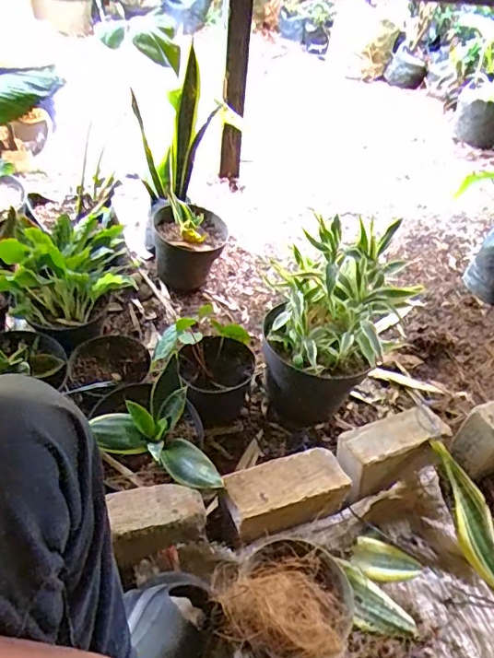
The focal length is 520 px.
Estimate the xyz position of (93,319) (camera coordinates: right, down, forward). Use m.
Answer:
(-0.296, -0.019, 0.994)

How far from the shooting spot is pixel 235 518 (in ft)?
2.364

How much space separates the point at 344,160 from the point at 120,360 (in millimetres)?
1147

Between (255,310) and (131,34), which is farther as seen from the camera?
(255,310)

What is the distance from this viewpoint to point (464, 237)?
155.0cm

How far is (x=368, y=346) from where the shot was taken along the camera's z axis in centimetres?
86.3

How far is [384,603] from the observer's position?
75.8 centimetres

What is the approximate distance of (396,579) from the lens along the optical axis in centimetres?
78.6

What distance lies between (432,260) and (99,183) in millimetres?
914

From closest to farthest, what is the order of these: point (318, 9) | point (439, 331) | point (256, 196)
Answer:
point (439, 331), point (256, 196), point (318, 9)

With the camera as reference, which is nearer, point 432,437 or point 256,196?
point 432,437

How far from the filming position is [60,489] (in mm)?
328

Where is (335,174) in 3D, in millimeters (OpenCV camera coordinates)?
(284, -499, 1666)

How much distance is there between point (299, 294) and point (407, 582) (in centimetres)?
48.5

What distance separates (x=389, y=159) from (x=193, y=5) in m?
0.971

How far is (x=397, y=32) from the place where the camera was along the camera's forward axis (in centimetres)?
217.9

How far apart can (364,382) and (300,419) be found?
0.579ft

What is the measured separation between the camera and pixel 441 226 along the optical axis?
62.24 inches

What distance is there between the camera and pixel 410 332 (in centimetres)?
121.8

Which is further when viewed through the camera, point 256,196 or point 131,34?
point 256,196

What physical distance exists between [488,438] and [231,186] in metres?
1.089

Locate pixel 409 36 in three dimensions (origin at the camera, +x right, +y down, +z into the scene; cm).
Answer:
(72.7, -130.8, 230.3)

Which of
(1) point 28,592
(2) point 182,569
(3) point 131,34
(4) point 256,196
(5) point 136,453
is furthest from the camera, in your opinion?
(4) point 256,196
